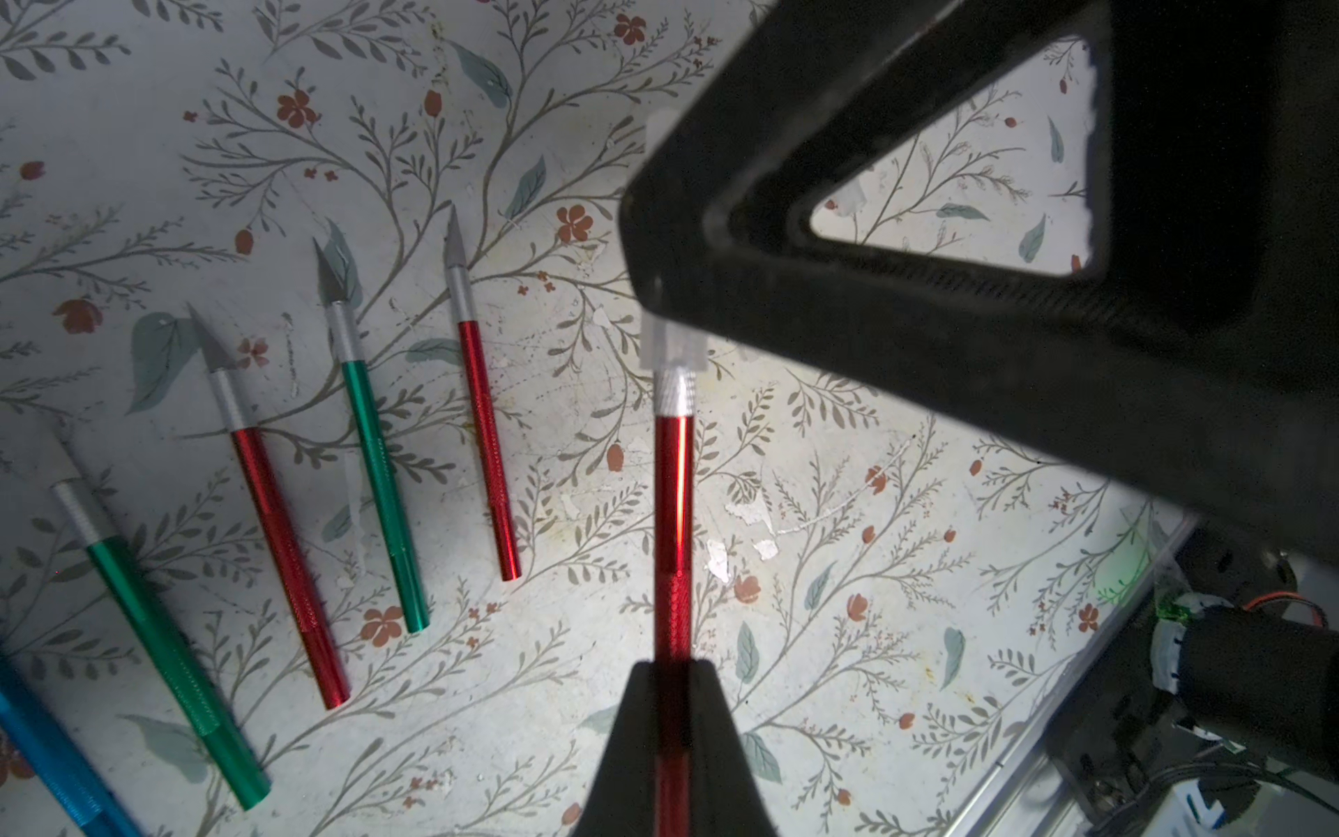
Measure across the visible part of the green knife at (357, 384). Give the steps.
Real size ≈ 13.5 cm
Edges: (323, 252), (421, 630)
Size in the image = sqrt((421 - 323)^2 + (630 - 252)^2) = 390 px
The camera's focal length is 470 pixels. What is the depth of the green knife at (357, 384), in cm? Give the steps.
Distance from the camera = focal length * real size / size in the image = 470 * 13.5 / 390 = 16.3 cm
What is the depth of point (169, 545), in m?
0.157
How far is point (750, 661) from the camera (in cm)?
20.5
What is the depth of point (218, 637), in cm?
15.8
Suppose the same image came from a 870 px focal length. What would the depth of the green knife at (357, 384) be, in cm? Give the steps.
Distance from the camera = focal length * real size / size in the image = 870 * 13.5 / 390 = 30.1 cm
